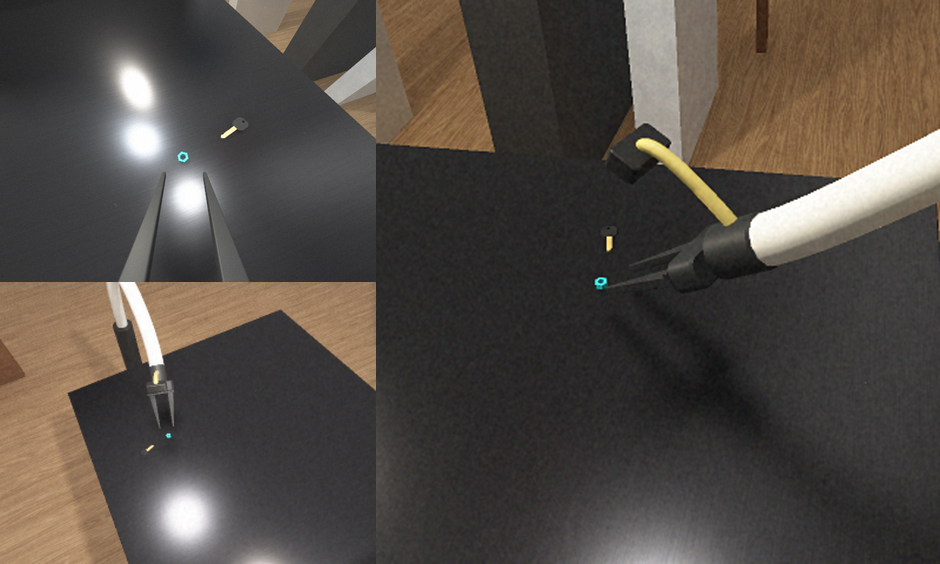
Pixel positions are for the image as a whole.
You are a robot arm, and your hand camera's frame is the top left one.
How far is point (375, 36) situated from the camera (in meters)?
0.909

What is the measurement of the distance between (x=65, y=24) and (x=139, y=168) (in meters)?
0.450

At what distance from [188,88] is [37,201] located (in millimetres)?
262

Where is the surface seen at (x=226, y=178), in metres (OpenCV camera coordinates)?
(0.050, 0.048, 0.172)

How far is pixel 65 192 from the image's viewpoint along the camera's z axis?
17.0 cm

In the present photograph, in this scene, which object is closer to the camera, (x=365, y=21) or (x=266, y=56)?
(x=266, y=56)

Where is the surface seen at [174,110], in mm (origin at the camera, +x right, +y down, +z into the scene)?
(-23, -49, 220)

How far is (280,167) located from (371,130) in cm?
141.1

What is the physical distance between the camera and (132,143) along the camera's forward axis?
7.71 inches

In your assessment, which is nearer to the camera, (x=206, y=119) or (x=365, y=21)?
(x=206, y=119)

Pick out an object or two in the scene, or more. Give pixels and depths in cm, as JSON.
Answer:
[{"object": "nut", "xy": [184, 160], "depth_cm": 17.6}, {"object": "key", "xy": [236, 127], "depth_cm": 20.0}]

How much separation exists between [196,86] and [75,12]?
434 mm

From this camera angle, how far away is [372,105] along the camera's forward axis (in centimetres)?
104.5

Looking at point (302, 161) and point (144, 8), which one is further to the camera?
point (144, 8)

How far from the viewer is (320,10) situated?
2.488 ft

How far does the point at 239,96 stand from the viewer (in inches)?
9.05

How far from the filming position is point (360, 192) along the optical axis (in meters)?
0.162

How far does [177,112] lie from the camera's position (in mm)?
218
